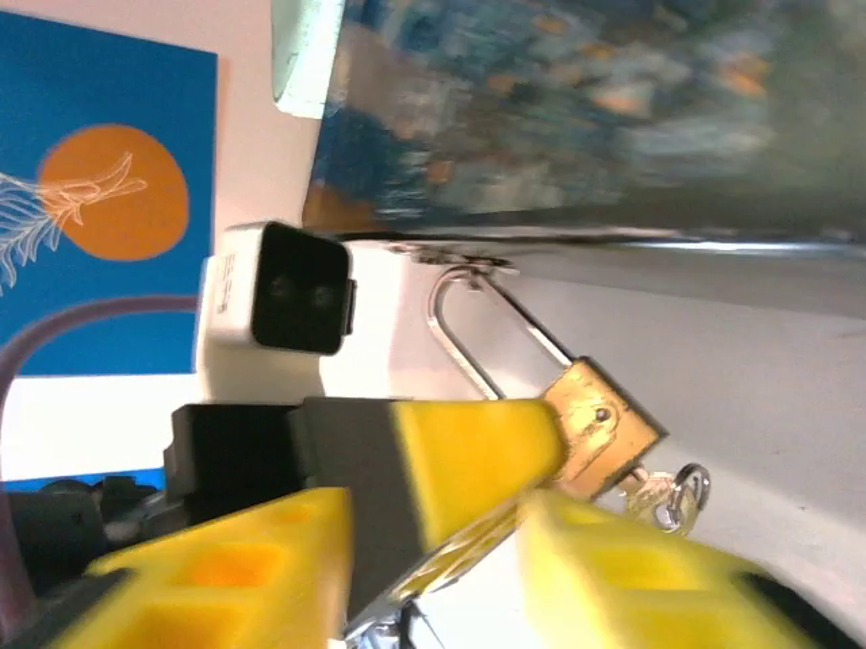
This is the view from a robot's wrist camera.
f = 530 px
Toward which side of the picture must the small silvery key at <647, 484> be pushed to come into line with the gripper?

left

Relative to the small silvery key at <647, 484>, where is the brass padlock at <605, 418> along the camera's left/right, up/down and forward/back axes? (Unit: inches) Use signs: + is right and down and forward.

(-0.4, -0.6, 0.0)

